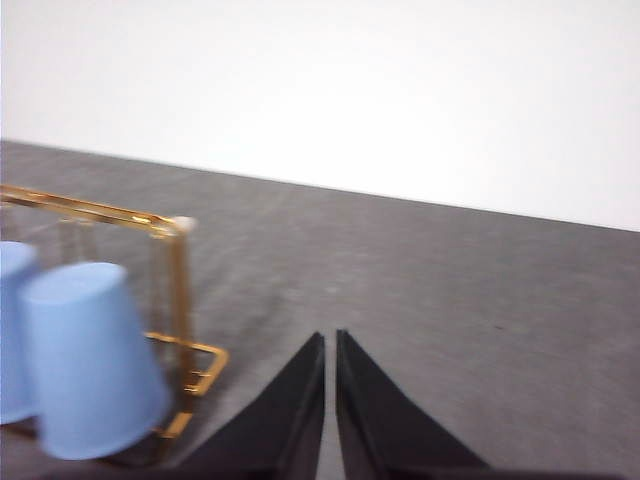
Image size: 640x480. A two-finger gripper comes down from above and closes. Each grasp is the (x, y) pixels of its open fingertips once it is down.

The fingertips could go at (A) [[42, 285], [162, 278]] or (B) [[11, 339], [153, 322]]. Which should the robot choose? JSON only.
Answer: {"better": "B", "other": "slips"}

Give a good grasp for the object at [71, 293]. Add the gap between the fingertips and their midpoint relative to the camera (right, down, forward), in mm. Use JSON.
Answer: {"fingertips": [[11, 341], [147, 332]], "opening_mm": 79, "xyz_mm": [-153, 61, 279]}

